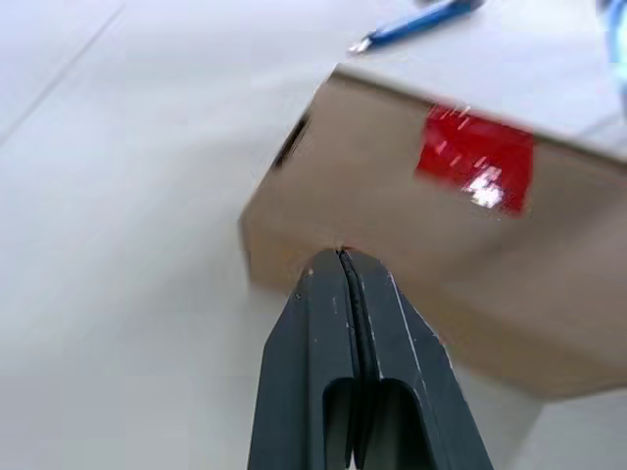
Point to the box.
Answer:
(392, 235)

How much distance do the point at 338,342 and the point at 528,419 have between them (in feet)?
0.44

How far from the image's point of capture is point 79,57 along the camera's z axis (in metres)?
0.28

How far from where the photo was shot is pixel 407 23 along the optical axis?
0.29m

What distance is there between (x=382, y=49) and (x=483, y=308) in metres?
0.23

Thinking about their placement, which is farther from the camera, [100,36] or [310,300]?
[100,36]

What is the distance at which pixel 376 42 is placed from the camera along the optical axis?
11.18 inches

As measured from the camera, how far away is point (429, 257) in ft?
0.38

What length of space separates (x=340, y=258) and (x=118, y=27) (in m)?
0.31

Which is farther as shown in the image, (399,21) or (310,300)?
(399,21)

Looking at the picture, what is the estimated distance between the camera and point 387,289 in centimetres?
7.2

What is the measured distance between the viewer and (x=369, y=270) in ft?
0.25

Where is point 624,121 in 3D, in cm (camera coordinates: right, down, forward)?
(19.7, -7.3, 24.1)

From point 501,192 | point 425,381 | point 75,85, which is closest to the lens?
point 425,381

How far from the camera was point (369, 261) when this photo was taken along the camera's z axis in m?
0.08

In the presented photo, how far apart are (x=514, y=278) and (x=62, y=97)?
0.29 meters

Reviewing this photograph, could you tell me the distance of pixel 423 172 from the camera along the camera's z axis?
0.14 metres

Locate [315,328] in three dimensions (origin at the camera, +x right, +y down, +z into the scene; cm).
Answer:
(0.0, 1.5, 6.3)
